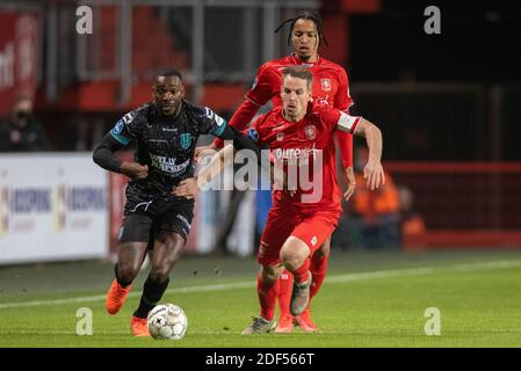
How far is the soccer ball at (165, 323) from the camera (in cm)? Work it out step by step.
Endpoints: (147, 321), (188, 321)
Physical span: about 29.9 cm
Span in the image = 188 - 147 = 41 px
Focal length: about 1720 px
Distance = focal length * physical span / span in the image = 1720 * 29.9 / 41 = 1254.3 cm
